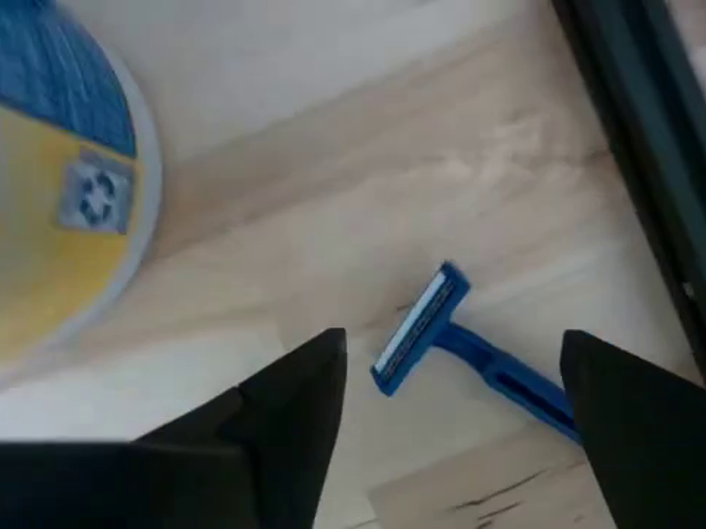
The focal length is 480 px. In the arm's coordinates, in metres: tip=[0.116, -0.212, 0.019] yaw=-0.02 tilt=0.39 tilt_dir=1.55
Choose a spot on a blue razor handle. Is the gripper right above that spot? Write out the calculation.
Blue razor handle: at (512, 376)
Spot straight below the gripper: (446, 334)
Error right in the image ≈ 0.019 m
Error up in the image ≈ -0.012 m
Image right, in the arm's axes = (cos(yaw), sin(yaw)) = (cos(-0.02), sin(-0.02)) = (1.000, -0.020)
Image up, in the arm's axes = (-sin(yaw), cos(yaw)) = (0.020, 1.000)
Move = error right · image right + error up · image up = 0.019 · (1.000, -0.020) + (-0.012) · (0.020, 1.000) = (0.019, -0.012) m
Target = tip + move = (0.116, -0.212) + (0.019, -0.012) = (0.135, -0.224) m
Length of the move = √(0.019² + (-0.012)²) = 0.022 m
Lined up (within 0.02 m)? 0.022 ≥ 0.02, so no
